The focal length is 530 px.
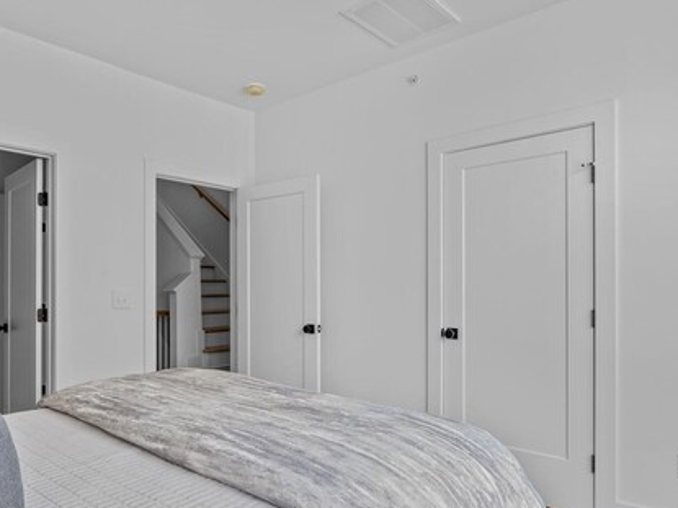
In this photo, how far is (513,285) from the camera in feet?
10.6

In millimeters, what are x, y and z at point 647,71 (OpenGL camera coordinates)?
(1481, 884, -2882)

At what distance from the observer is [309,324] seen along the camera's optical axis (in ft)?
12.9

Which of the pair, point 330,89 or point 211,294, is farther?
point 211,294

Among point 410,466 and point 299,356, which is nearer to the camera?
point 410,466

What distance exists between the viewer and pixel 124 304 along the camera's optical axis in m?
3.52

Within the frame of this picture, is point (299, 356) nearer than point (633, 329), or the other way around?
point (633, 329)

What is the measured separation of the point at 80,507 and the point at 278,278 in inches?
118

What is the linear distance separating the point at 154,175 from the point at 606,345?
301 cm

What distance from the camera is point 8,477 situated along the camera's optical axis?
3.47 feet

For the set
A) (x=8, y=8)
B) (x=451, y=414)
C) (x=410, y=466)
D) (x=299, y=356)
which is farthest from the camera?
(x=299, y=356)

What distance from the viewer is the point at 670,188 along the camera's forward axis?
9.15 feet

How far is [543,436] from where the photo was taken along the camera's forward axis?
3.07m

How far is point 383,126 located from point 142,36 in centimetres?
168

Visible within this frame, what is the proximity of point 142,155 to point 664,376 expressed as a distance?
11.0 ft

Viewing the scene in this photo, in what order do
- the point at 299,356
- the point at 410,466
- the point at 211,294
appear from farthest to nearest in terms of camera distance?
the point at 211,294
the point at 299,356
the point at 410,466

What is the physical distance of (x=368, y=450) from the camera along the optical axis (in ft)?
5.02

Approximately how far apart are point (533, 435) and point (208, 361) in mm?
3322

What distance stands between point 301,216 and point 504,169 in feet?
4.79

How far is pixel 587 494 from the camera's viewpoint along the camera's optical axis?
291cm

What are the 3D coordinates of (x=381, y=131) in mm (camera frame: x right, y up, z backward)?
(276, 845, -3832)

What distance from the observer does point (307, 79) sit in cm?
397

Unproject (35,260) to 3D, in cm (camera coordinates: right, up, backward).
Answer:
(-198, -4, -326)
